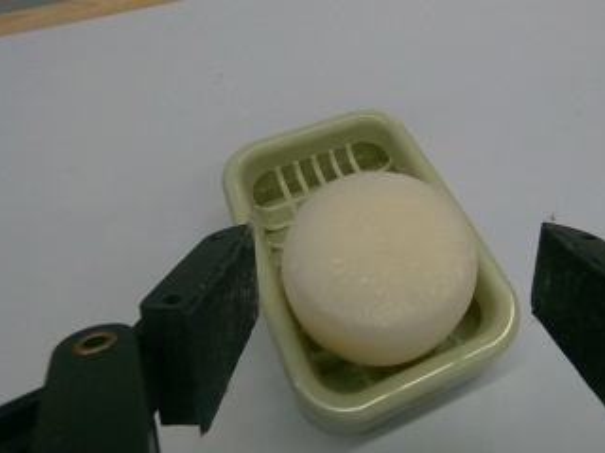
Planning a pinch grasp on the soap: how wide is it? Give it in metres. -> 0.067
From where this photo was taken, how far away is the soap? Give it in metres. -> 0.130
